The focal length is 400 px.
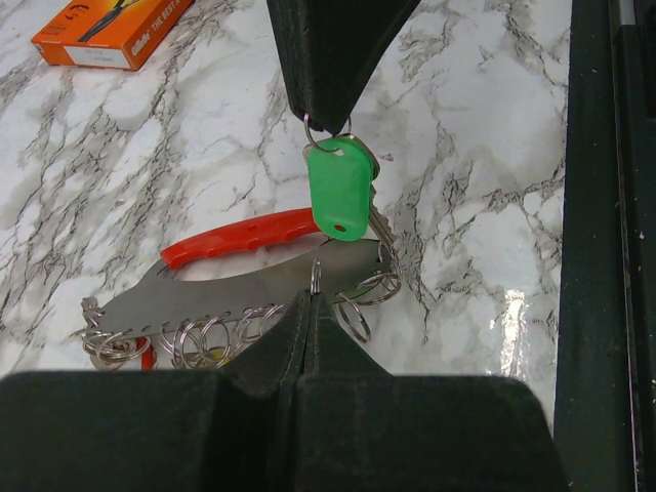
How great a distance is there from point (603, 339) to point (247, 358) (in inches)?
7.27

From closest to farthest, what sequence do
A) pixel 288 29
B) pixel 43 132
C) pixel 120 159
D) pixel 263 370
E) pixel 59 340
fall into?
pixel 263 370 → pixel 288 29 → pixel 59 340 → pixel 120 159 → pixel 43 132

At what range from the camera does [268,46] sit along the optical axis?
352 mm

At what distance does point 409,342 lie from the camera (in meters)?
0.199

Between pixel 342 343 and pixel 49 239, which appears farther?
pixel 49 239

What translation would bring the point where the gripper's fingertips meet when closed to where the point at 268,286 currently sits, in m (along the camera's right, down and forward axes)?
(-0.022, -0.002, 0.035)

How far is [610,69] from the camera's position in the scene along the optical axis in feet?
0.971

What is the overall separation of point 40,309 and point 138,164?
116 millimetres

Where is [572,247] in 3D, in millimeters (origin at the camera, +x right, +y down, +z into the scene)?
(133, -2, 219)

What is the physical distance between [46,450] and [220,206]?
0.782 ft

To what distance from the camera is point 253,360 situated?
0.278ft

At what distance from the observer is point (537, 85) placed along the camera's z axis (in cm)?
28.8

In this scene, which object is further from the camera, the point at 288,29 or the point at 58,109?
the point at 58,109

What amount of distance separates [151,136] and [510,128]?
261 mm

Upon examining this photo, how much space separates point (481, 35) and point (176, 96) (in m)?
0.255

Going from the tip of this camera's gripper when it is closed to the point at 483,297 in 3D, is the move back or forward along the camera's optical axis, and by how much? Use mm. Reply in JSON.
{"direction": "forward", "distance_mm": 58}

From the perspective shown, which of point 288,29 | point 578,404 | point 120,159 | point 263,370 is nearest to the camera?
point 263,370

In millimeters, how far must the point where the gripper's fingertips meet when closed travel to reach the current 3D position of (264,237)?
79

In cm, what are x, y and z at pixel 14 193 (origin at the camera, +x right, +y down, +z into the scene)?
(-22.8, -4.2, 28.7)

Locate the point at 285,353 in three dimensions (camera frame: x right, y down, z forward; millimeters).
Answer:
(-10, 23, 89)

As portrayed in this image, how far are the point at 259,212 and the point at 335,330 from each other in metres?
0.162

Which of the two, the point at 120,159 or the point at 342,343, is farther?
the point at 120,159

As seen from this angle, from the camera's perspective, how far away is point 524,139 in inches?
10.29

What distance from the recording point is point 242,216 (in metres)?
0.252

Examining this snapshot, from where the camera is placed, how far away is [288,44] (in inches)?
4.34

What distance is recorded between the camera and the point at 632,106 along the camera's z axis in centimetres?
26.8

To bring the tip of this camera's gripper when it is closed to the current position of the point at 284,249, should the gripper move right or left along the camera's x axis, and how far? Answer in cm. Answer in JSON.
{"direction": "left", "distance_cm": 2.1}
